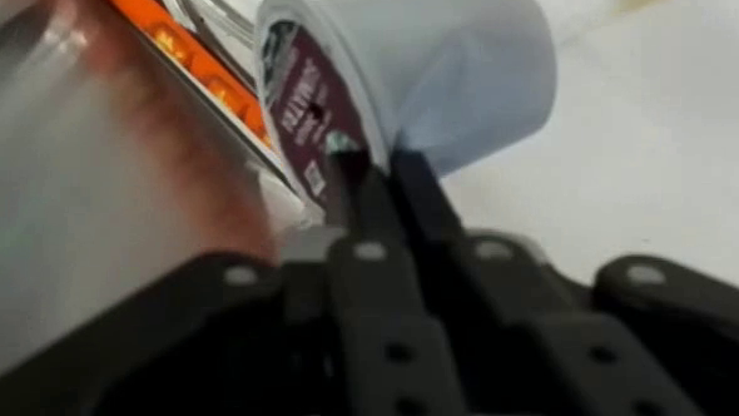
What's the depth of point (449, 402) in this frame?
about 9.5 centimetres
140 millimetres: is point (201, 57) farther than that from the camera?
yes
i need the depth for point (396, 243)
about 13.7 centimetres
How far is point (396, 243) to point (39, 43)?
about 23.4 centimetres
